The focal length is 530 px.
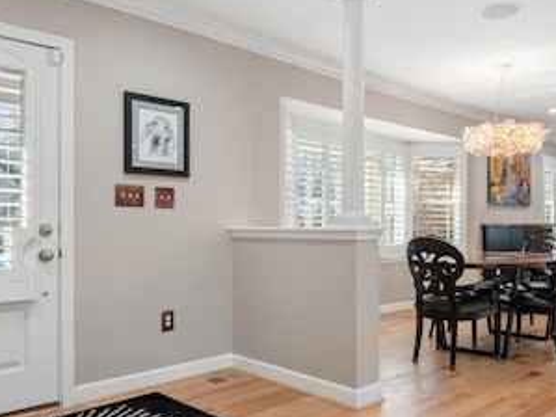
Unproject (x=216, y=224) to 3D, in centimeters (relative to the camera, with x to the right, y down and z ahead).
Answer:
(-41, 12, 386)

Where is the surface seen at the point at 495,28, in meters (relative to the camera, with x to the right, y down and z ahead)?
(1.61, -1.32, 3.79)

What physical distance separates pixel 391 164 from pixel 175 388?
12.7 ft

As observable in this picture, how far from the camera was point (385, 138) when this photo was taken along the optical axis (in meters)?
6.20

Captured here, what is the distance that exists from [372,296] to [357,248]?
31cm

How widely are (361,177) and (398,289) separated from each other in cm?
321

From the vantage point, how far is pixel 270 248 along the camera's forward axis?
357 cm

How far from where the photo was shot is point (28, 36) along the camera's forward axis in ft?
10.2

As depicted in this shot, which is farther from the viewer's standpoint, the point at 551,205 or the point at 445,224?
the point at 551,205

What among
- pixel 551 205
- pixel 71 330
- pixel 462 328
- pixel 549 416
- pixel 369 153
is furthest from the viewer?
pixel 551 205

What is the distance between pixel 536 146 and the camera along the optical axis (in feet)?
15.7

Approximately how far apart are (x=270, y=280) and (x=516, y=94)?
12.3 feet

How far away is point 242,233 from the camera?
12.5 ft

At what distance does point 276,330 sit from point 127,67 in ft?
6.30

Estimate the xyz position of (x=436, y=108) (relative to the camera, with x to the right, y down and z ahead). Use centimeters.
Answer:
(185, -114, 601)

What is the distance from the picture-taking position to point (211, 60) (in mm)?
3883

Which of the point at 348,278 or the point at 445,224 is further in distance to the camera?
the point at 445,224

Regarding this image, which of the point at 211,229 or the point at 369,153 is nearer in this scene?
the point at 211,229

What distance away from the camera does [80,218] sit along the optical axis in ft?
10.7

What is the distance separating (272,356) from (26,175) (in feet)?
5.96

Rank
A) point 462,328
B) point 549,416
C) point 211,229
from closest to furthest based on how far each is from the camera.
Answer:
1. point 549,416
2. point 211,229
3. point 462,328

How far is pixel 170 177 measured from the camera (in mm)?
3626

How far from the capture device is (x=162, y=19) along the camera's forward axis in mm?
3631
